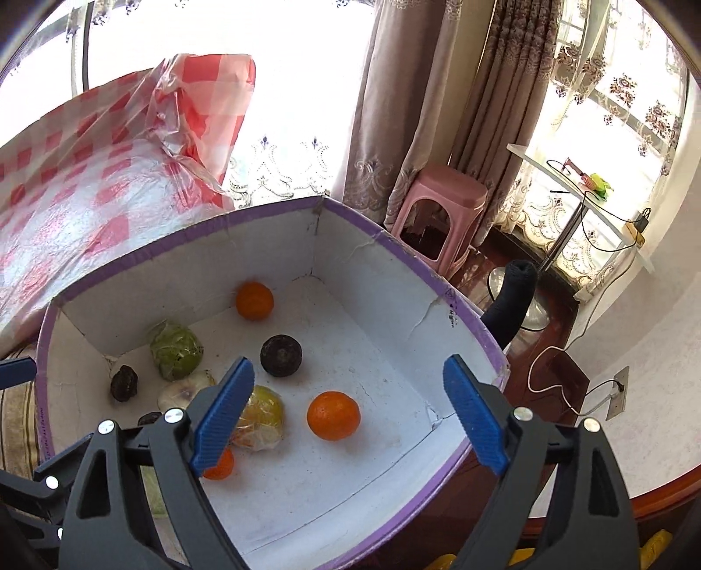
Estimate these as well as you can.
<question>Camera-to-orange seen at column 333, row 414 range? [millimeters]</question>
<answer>It's 199mm away.</answer>
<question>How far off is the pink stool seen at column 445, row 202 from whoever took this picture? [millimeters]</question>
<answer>Roughly 932mm from the viewpoint.</answer>
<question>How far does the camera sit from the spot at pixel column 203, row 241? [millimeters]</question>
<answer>219mm, roughly.</answer>
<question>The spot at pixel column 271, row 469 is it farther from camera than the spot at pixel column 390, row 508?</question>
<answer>Yes</answer>
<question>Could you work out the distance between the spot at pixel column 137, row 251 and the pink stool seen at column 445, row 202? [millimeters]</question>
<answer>approx 973mm</answer>
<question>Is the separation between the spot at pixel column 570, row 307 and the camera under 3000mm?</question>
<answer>Yes</answer>
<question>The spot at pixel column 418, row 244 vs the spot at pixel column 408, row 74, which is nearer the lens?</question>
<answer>It's the spot at pixel column 408, row 74.</answer>
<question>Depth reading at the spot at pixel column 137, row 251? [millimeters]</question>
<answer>176mm from the camera.</answer>
